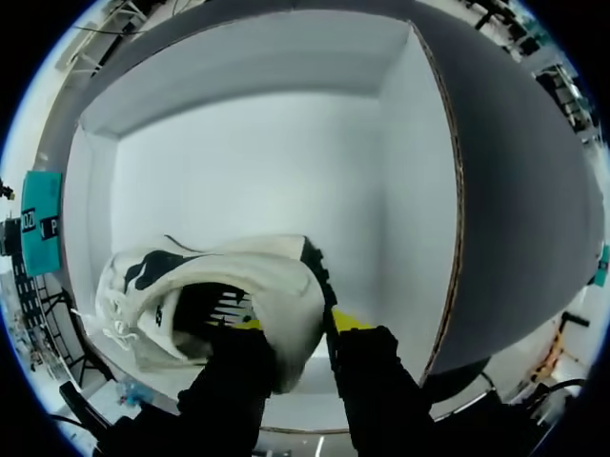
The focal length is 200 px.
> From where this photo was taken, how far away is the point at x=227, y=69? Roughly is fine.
0.13 m.
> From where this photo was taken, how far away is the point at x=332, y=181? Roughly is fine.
0.18 m.
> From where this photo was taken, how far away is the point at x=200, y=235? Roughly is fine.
0.19 m.
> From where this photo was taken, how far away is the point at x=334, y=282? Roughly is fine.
0.18 m.
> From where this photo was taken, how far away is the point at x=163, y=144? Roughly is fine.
0.18 m.
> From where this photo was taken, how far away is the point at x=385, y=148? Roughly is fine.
0.17 m.
